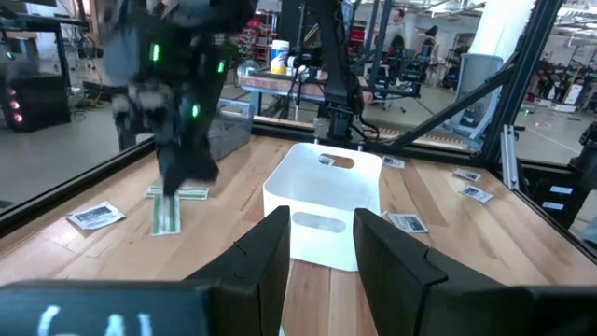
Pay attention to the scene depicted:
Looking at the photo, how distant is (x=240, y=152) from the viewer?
0.65 meters

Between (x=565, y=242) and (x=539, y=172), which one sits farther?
(x=539, y=172)

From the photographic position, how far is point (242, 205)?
45.1cm

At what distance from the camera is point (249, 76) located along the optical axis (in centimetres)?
187.1

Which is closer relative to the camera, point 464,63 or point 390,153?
point 390,153

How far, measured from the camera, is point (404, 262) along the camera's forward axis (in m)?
0.07

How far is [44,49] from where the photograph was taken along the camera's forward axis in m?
3.42

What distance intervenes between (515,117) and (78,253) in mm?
827

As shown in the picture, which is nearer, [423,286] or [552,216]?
[423,286]

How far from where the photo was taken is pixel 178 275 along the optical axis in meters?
0.31

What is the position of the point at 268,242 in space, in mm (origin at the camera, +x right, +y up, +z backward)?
(-8, -18, -76)

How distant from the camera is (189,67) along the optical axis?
0.33 meters

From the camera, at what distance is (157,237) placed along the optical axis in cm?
36.3

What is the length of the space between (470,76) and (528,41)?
2413 mm

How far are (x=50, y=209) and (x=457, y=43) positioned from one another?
4.50 metres

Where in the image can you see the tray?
(321, 202)

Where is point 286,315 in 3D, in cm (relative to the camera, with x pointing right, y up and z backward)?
(-1.3, -13.4, -28.1)

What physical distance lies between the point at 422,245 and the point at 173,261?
31.5 centimetres
